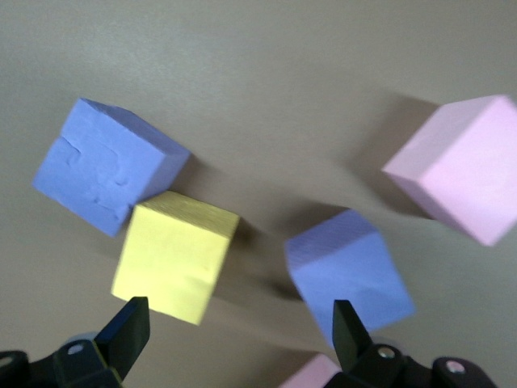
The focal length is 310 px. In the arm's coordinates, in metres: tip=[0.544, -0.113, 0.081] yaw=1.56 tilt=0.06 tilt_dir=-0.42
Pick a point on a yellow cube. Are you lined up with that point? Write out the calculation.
Yellow cube: at (174, 255)
Where the gripper would land: (250, 259)
Gap right in the image ~ -0.042 m
Gap up in the image ~ 0.025 m
Image right, in the arm's axes = (cos(yaw), sin(yaw)) = (cos(1.56), sin(1.56)) = (0.011, 1.000)
Image up, in the arm's axes = (-sin(yaw), cos(yaw)) = (-1.000, 0.011)
Move = gap right * image right + gap up * image up = -0.042 * (0.011, 1.000) + 0.025 * (-1.000, 0.011) = (-0.025, -0.042) m
Goal = tip + move = (0.544, -0.113) + (-0.025, -0.042) = (0.519, -0.155) m
Distance to move = sqrt((-0.025)**2 + (-0.042)**2) = 0.049 m
Lined up (within 0.02 m)? 0.049 >= 0.02, so no
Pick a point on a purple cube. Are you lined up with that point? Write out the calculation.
Purple cube: at (464, 166)
Where the gripper would land: (250, 259)
Gap right in the image ~ 0.127 m
Gap up in the image ~ 0.075 m
Image right, in the arm's axes = (cos(yaw), sin(yaw)) = (cos(1.56), sin(1.56)) = (0.011, 1.000)
Image up, in the arm's axes = (-sin(yaw), cos(yaw)) = (-1.000, 0.011)
Move = gap right * image right + gap up * image up = 0.127 * (0.011, 1.000) + 0.075 * (-1.000, 0.011) = (-0.074, 0.128) m
Goal = tip + move = (0.544, -0.113) + (-0.074, 0.128) = (0.470, 0.015) m
Distance to move = sqrt((-0.074)**2 + 0.128**2) = 0.148 m
Lined up (within 0.02 m)? 0.148 >= 0.02, so no
